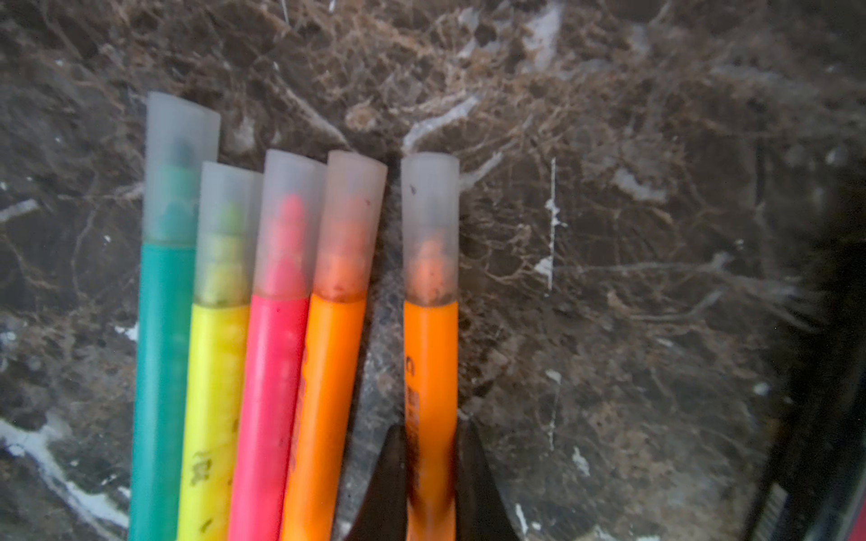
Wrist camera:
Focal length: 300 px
the yellow pen at (x=230, y=185) distance from viewpoint: 0.08 m
the orange pen at (x=356, y=173) observed depth: 0.08 m
Euclidean the yellow pen at (x=230, y=185)–the pale translucent cap at (x=181, y=143): 0.02 m
